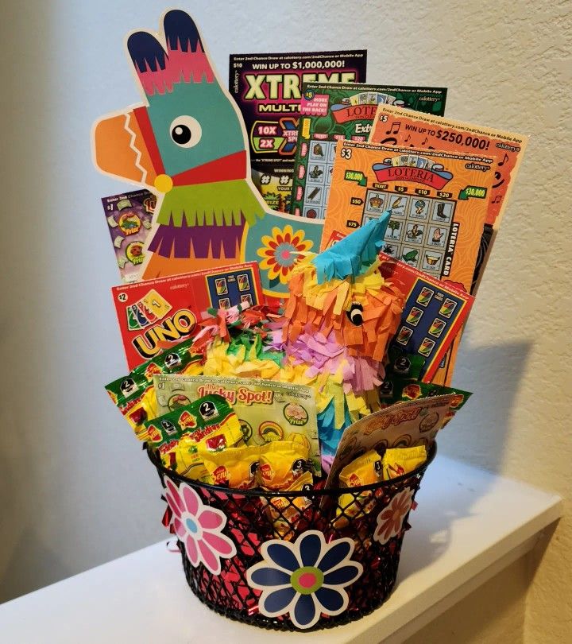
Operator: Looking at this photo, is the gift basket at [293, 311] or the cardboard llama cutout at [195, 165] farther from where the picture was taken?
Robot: the cardboard llama cutout
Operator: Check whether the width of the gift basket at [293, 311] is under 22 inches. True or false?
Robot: true
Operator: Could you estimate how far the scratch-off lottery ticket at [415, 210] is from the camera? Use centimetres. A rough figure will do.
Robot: 62 centimetres
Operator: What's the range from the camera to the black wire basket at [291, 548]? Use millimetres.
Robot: 542 millimetres
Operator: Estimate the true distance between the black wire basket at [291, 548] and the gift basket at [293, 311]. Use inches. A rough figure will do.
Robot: 6 inches
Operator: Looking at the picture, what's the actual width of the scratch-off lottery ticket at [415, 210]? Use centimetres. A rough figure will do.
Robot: 11 centimetres
